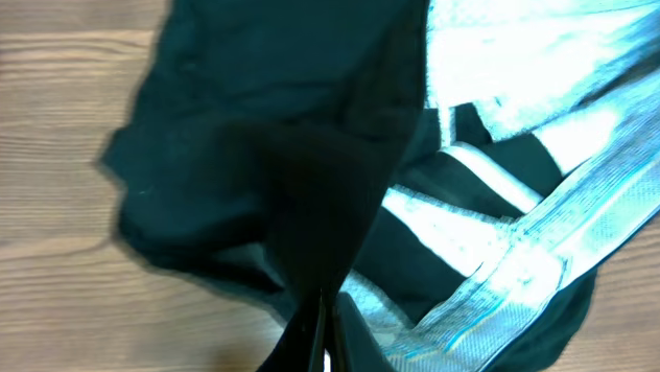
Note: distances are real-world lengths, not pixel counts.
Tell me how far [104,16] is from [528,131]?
1.110 feet

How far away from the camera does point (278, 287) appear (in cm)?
27.9

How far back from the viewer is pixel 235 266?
10.99 inches

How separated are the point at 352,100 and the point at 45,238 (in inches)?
10.98

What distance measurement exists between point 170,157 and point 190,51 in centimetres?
8.2

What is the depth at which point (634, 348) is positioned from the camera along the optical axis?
30.9 centimetres

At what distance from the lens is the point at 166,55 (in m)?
0.26

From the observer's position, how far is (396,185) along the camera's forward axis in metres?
0.27

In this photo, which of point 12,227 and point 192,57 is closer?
point 192,57

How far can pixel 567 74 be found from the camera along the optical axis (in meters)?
0.25

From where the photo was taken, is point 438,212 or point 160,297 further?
point 160,297

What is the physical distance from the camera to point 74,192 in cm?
27.6

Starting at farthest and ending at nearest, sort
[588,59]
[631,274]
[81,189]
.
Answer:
[631,274] → [81,189] → [588,59]

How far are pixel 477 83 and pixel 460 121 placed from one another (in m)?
0.03

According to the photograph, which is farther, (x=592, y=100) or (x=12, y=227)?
(x=12, y=227)

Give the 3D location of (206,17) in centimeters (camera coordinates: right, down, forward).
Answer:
(-9.3, -12.7, 25.4)

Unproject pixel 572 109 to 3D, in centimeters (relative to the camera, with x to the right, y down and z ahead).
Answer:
(18.5, -5.8, 25.5)

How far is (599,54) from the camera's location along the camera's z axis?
0.25 metres

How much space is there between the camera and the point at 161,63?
0.847 feet

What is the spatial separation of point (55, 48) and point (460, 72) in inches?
12.29

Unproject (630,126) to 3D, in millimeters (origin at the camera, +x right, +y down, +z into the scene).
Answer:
(221, -44, 247)

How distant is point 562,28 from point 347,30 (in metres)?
0.16

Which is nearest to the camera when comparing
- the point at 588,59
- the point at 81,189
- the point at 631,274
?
the point at 588,59
